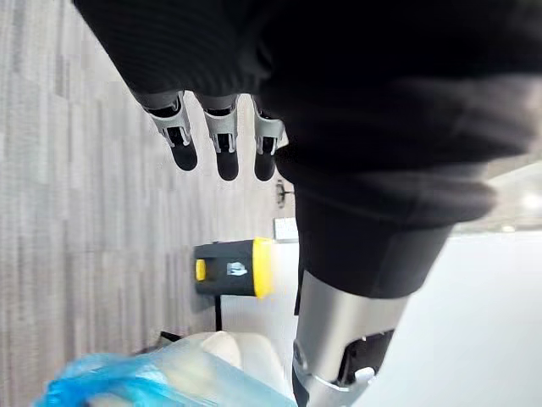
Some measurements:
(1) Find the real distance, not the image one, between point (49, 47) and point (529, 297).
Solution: 1711 mm
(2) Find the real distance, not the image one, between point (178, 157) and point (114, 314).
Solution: 862 mm
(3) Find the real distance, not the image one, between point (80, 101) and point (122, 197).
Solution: 293 mm
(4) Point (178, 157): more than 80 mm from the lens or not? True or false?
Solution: true
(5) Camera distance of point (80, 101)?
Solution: 718 mm
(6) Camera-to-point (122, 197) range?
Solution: 843 mm
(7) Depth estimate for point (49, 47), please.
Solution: 640 mm
